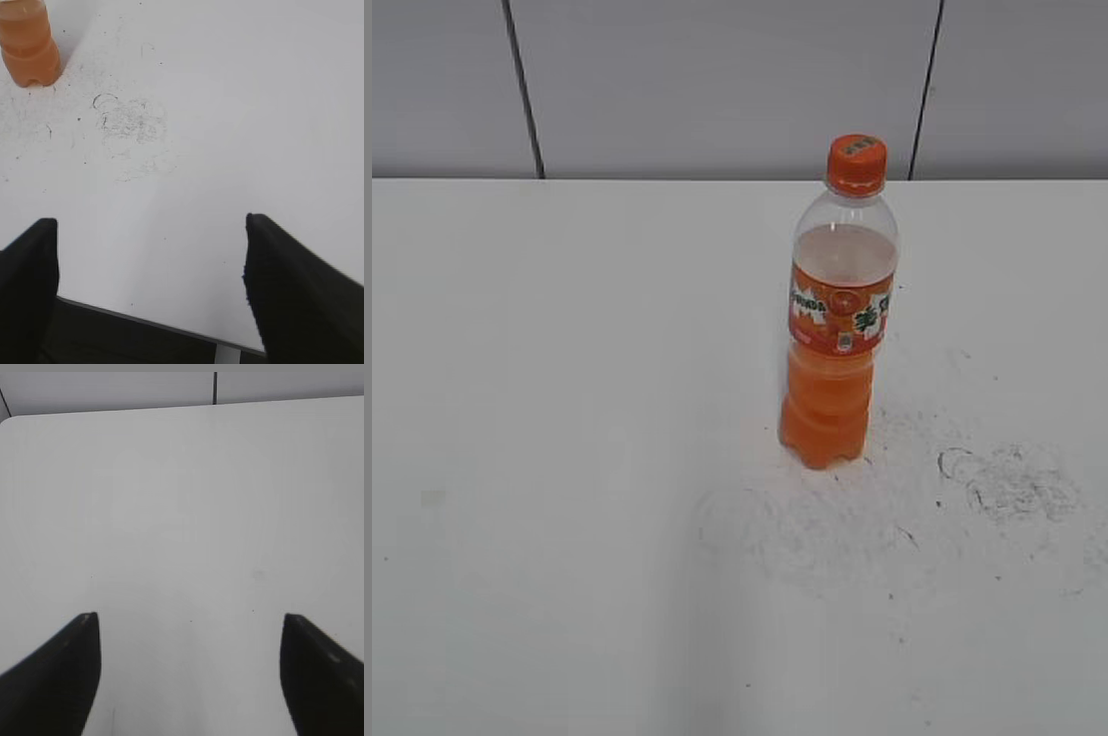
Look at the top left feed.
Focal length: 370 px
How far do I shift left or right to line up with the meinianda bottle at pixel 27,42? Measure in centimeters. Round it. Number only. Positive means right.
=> -12
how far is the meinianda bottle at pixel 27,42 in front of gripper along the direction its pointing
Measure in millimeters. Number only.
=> 300
